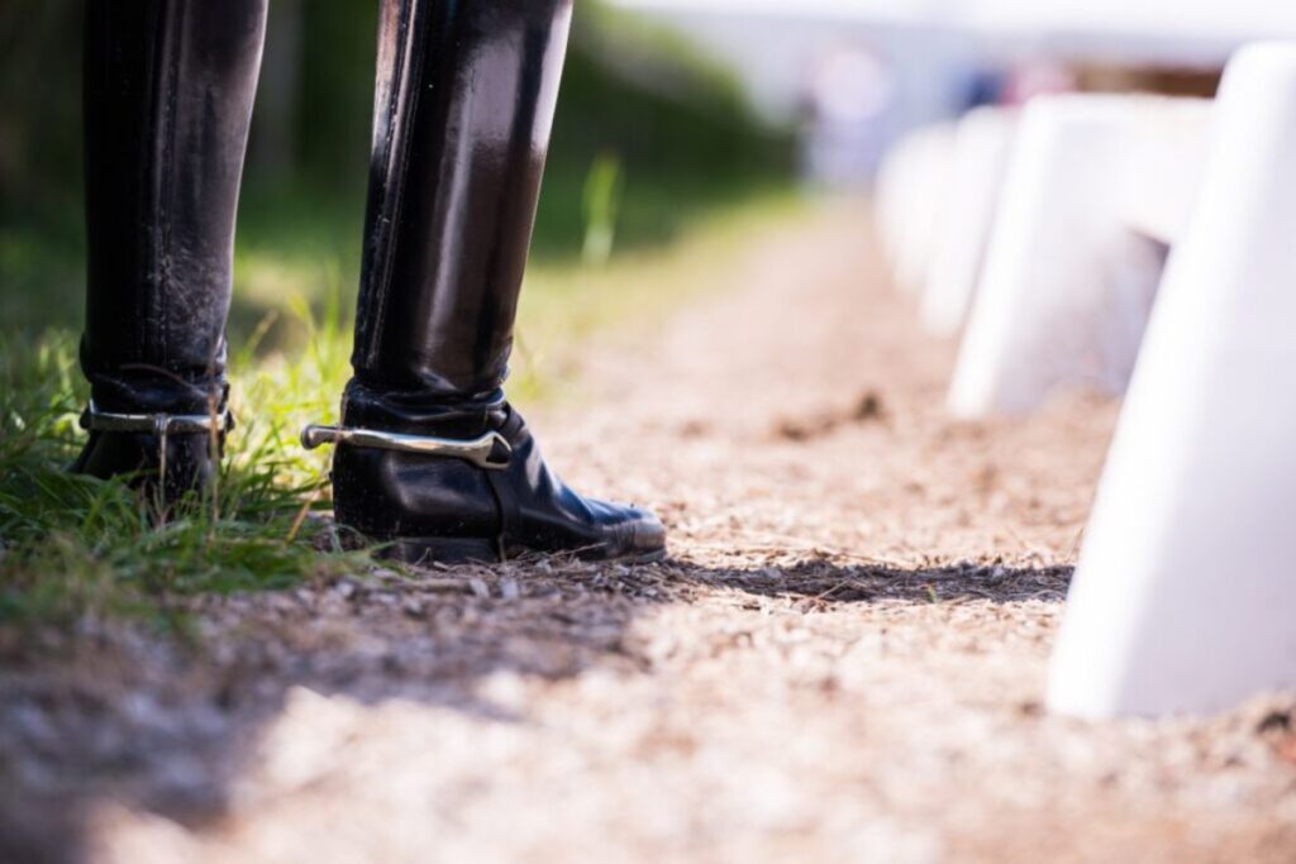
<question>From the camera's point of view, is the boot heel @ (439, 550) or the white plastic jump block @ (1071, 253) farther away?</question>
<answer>That would be the white plastic jump block.</answer>
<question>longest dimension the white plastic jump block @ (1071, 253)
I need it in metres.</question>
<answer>0.394 metres or so.</answer>
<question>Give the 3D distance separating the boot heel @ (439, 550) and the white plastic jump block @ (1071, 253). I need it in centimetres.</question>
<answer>120.4 centimetres or so.</answer>
